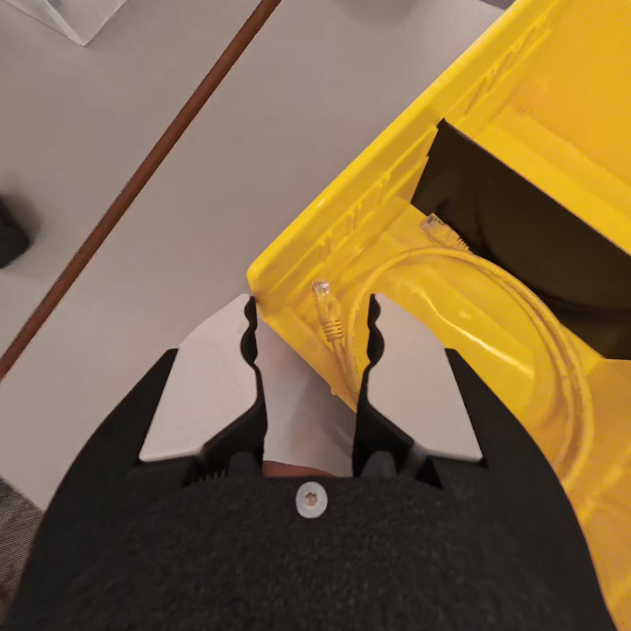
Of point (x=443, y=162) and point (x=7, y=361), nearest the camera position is point (x=443, y=162).
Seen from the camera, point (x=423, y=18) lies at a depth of 254 mm.
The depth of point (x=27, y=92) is 277 mm.
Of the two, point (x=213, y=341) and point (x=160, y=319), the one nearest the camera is point (x=213, y=341).
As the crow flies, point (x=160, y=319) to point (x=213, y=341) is 161 mm.
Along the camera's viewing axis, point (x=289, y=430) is 204 mm out.
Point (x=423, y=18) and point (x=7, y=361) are 501 mm apart.
